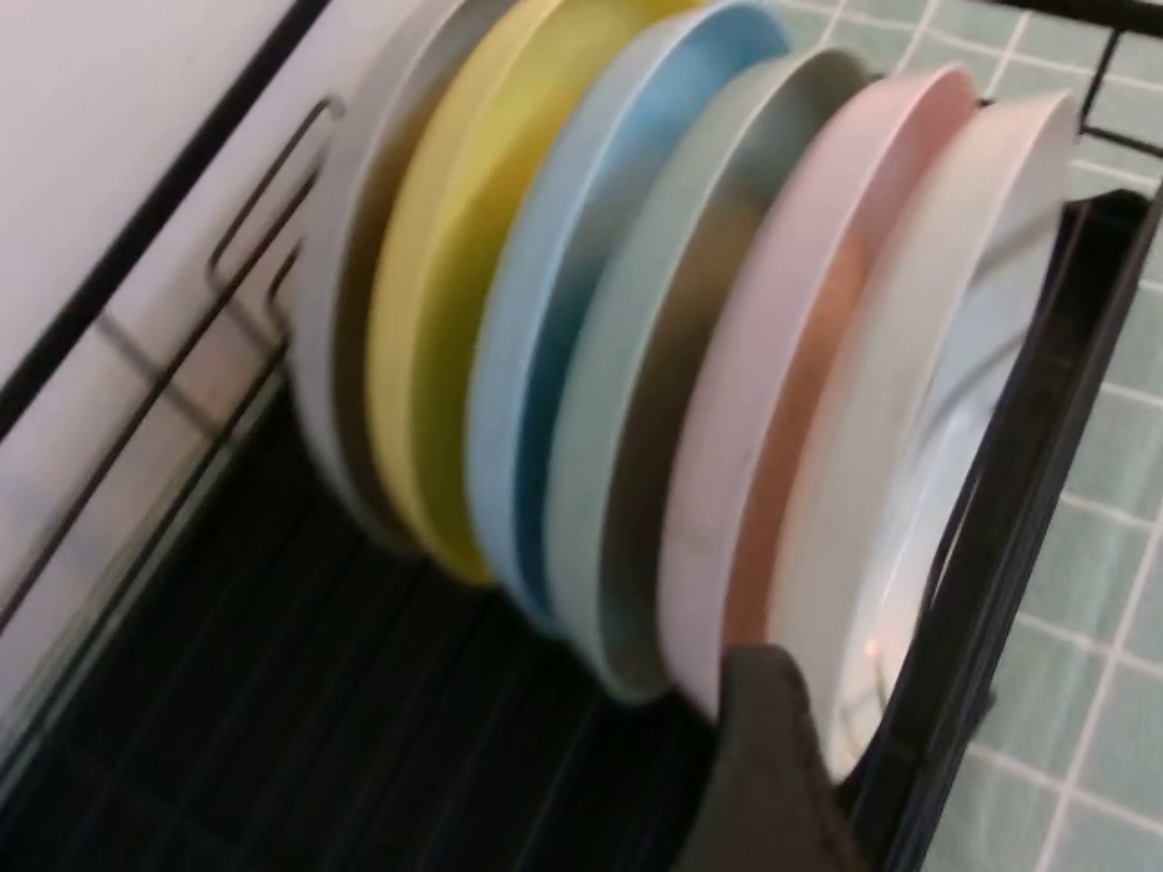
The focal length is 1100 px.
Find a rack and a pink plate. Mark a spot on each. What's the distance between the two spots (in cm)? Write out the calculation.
Rack: at (340, 636), depth ≈ 44.6 cm
Pink plate: at (818, 246), depth ≈ 24.3 cm
Offset in the image plane ≈ 19.2 cm
Depth offset = 44.6 - 24.3 = 20.3 cm
Straight-line distance = sqrt(offset in the image plane^2 + depth offset^2) = sqrt(19.2^2 + 20.3^2) = 27.9 cm
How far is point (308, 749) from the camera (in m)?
0.427
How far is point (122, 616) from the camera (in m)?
0.465
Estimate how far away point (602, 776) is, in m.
0.399
